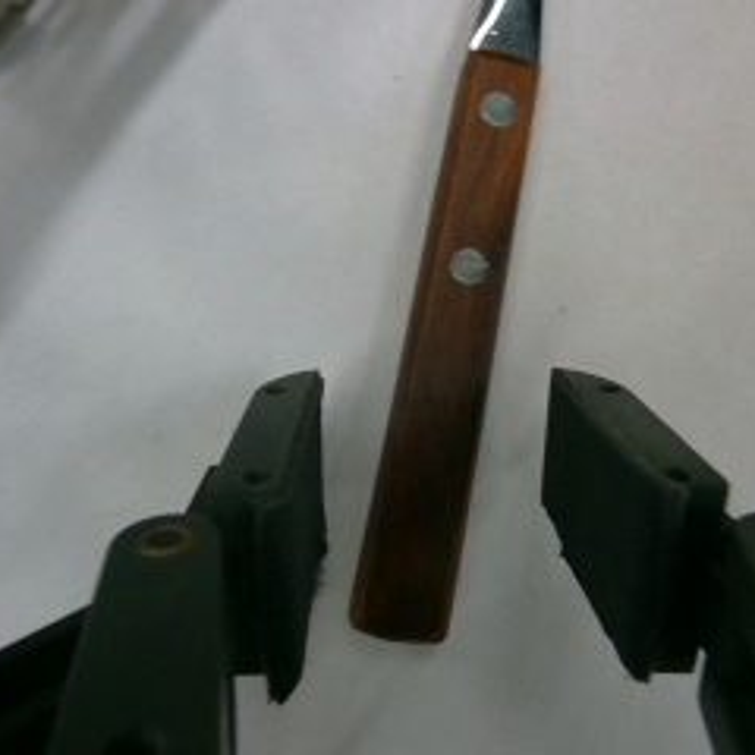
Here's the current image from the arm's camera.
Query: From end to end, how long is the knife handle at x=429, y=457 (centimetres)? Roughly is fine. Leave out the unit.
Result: 10
